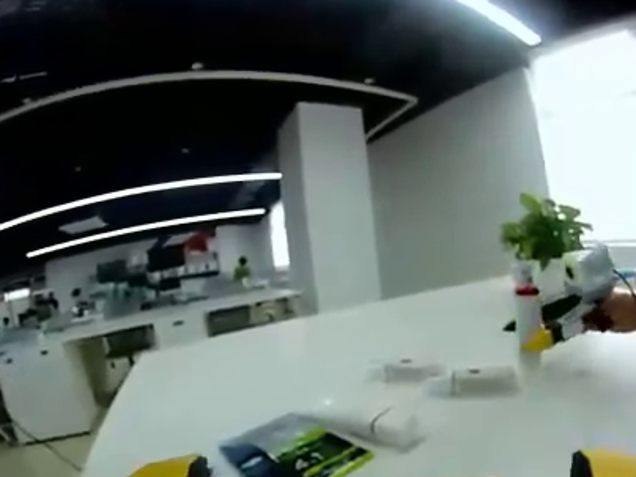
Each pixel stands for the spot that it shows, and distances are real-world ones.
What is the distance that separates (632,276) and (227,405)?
4.759 ft

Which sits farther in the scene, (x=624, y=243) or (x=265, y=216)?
(x=265, y=216)

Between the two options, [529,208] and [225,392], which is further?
[529,208]

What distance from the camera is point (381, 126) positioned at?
410.9 cm

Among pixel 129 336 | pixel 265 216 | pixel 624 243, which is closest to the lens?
pixel 624 243

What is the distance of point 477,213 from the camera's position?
2.908m

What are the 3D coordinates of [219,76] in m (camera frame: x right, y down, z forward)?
(-0.891, -1.414, 2.557)

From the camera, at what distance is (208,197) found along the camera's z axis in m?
5.675

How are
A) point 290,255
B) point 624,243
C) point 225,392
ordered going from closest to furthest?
point 225,392
point 624,243
point 290,255

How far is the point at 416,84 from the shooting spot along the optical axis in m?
3.201

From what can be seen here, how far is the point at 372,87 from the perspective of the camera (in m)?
3.078

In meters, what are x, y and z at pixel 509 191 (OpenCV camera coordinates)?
(1.614, -0.475, 2.537)

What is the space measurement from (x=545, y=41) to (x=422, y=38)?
1.037m

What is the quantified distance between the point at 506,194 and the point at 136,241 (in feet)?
17.743

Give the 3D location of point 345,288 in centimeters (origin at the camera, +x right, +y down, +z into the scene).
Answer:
(26.6, 48.8, 320.6)

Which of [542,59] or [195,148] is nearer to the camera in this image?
[542,59]

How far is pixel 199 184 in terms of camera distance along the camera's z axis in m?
5.599

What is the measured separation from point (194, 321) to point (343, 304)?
1.462 metres

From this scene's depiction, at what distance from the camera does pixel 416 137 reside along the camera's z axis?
373.4 centimetres

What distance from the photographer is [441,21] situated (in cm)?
214.2

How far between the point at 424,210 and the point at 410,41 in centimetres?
192.6

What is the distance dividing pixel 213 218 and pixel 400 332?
17.778 feet

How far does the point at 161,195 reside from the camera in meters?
5.421
